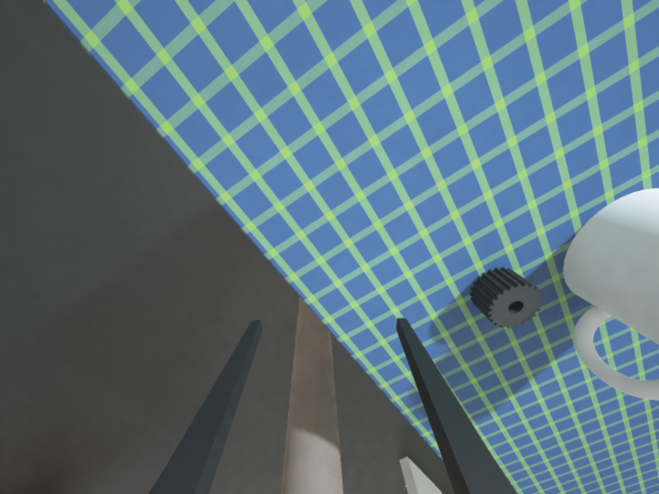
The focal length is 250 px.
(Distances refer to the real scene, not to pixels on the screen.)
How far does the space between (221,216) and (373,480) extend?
1.693 m

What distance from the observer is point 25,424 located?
1.119 meters

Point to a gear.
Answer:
(502, 294)

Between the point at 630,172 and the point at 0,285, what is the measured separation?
1.469 m

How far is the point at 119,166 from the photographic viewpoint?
2.351ft

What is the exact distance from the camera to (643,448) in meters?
0.293

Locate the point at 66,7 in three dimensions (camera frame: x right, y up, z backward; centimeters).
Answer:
(-12.0, 10.9, -11.5)

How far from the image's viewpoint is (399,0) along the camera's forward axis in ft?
0.395

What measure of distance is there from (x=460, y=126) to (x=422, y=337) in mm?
155

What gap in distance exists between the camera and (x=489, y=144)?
149 millimetres

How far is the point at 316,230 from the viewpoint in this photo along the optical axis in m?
0.165

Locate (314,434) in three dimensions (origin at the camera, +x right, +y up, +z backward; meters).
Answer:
(-0.024, -0.296, -0.399)

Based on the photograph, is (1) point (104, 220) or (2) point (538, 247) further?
(1) point (104, 220)

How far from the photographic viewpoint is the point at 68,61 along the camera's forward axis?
617 mm

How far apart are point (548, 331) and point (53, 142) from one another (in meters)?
1.100

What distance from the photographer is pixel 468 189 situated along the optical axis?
6.27 inches

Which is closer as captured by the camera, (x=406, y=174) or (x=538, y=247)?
(x=406, y=174)

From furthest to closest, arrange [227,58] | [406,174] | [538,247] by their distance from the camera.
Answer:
[538,247] > [406,174] > [227,58]
